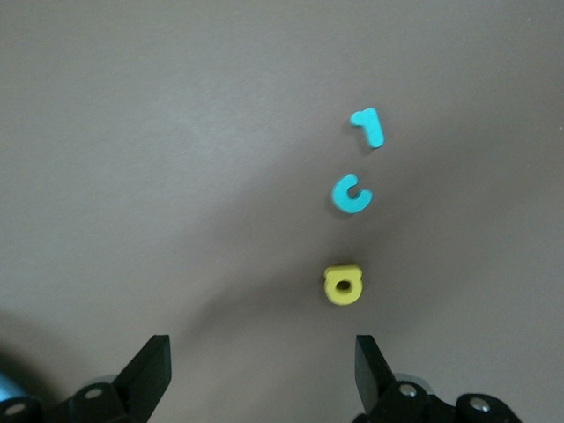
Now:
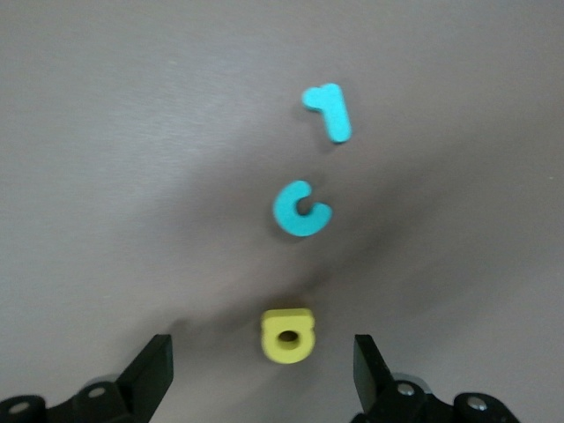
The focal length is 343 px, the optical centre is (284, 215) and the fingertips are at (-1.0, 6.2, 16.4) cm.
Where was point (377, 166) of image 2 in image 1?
[403, 163]
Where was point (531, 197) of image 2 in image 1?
[515, 181]
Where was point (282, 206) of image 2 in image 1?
[338, 192]
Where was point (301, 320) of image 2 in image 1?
[353, 272]
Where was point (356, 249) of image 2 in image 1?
[391, 222]
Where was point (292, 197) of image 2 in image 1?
[345, 186]
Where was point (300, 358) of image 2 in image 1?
[353, 300]
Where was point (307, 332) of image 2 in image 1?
[357, 282]
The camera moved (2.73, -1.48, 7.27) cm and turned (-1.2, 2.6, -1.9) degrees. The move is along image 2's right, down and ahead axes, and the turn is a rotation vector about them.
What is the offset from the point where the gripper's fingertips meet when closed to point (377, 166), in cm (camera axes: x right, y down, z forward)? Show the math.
Same point in image 1: (403, 163)
Lens distortion: small
Corrected for the turn = (403, 163) rotated by (1.2, -2.6, 1.9) degrees = (388, 160)
Shift in x = 388 - 377 = 11 px
Pixels from centre = 388 - 284 = 104 px
Depth = (focal length * move right - pixels from centre * move ahead) / shift = (343 * 2.73 - 104 * 7.27) / 11 = (936.39 - 756.08) / 11 = 180.31 / 11 = 16.4 cm
Right of the camera = (x - centre x) * depth / focal length = (377 - 284) * 16.4 / 343 = 4.4 cm
Down from the camera = (y - centre y) * depth / focal length = (166 - 215) * 16.4 / 343 = -2.3 cm
Offset = (right, down, depth) - fingertips = (4.4, -2.3, 16.4) - (-1.0, 6.2, 16.4) = (5.4, -8.5, 0.0) cm
Between the fingers? no
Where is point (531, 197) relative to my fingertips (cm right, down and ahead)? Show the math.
Same point in image 1: (515, 181)
Lens distortion: small
Corrected for the turn = (515, 181) rotated by (1.2, -2.6, 1.9) degrees = (495, 182)
Shift in x = 495 - 531 = -36 px
Pixels from centre = 495 - 284 = 211 px
Depth = (focal length * move right - pixels from centre * move ahead) / shift = (343 * 2.73 - 211 * 7.27) / (-36) = (936.39 - 1533.97) / (-36) = -597.58 / (-36) = 16.6 cm
Right of the camera ≈ 12.2 cm
Down from the camera ≈ -0.9 cm
Offset = (right, down, depth) - fingertips = (12.2, -0.9, 16.6) - (-1.0, 6.2, 16.4) = (13.2, -7.1, 0.2) cm
Between the fingers? no
